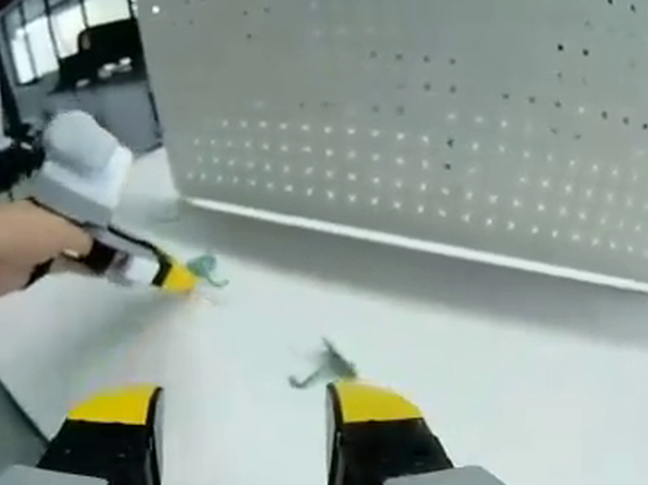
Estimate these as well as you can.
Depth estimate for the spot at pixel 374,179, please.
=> Around 394 millimetres
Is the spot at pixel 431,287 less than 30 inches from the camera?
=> Yes
